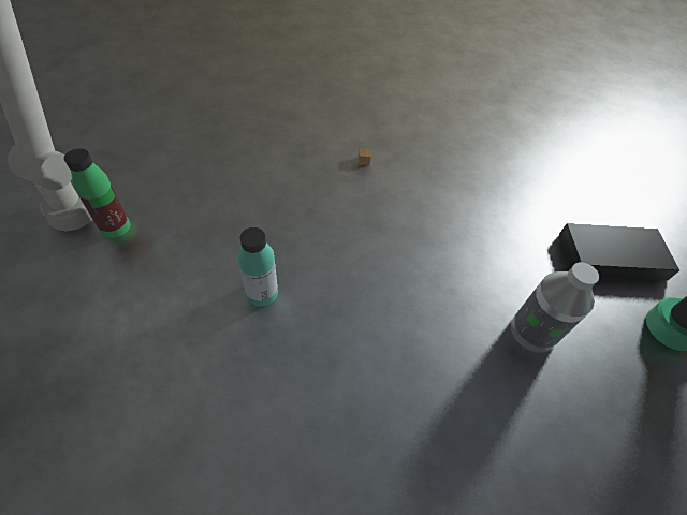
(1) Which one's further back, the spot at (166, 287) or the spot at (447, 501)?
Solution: the spot at (166, 287)
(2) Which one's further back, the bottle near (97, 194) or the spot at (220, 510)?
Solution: the bottle near (97, 194)
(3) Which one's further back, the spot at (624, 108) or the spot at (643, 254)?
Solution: the spot at (624, 108)
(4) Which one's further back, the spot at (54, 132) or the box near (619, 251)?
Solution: the spot at (54, 132)
